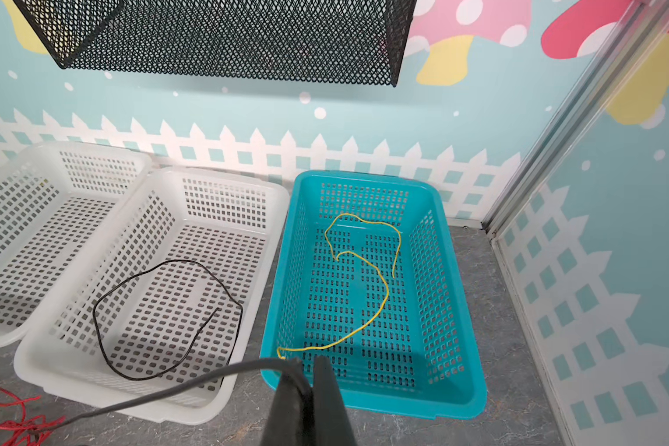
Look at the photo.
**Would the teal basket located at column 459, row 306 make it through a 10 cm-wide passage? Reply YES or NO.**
NO

